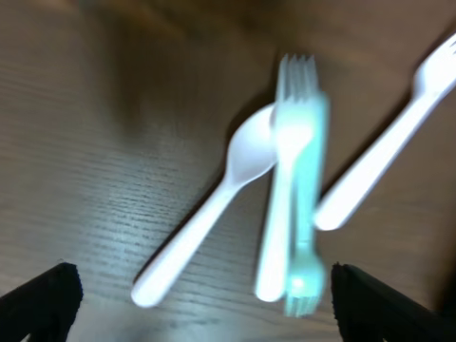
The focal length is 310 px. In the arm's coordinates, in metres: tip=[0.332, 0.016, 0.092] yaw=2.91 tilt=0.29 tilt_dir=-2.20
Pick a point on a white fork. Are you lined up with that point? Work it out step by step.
White fork: pixel (450, 61)
Going straight down, the gripper lands at: (182, 192)
Error right in the image ~ 0.168 m
Error up in the image ~ 0.084 m
Image right, in the arm's axes = (cos(yaw), sin(yaw)) = (cos(2.91), sin(2.91)) = (-0.973, 0.230)
Image up, in the arm's axes = (-sin(yaw), cos(yaw)) = (-0.230, -0.973)
Move = error right * image right + error up * image up = 0.168 * (-0.973, 0.230) + 0.084 * (-0.230, -0.973) = (-0.183, -0.043) m
Goal = tip + move = (0.332, 0.016) + (-0.183, -0.043) = (0.149, -0.027) m
Length of the move = sqrt((-0.183)**2 + (-0.043)**2) = 0.188 m
Lined up (within 0.02 m)? 0.188 >= 0.02, so no
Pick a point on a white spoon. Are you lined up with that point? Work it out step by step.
White spoon: pixel (252, 153)
Going straight down, the gripper lands at: (182, 192)
Error right in the image ~ 0.042 m
Error up in the image ~ 0.026 m
Image right, in the arm's axes = (cos(yaw), sin(yaw)) = (cos(2.91), sin(2.91)) = (-0.973, 0.230)
Image up, in the arm's axes = (-sin(yaw), cos(yaw)) = (-0.230, -0.973)
Move = error right * image right + error up * image up = 0.042 * (-0.973, 0.230) + 0.026 * (-0.230, -0.973) = (-0.047, -0.016) m
Goal = tip + move = (0.332, 0.016) + (-0.047, -0.016) = (0.285, 0.000) m
Length of the move = sqrt((-0.047)**2 + (-0.016)**2) = 0.050 m
Lined up (within 0.02 m)? 0.050 >= 0.02, so no
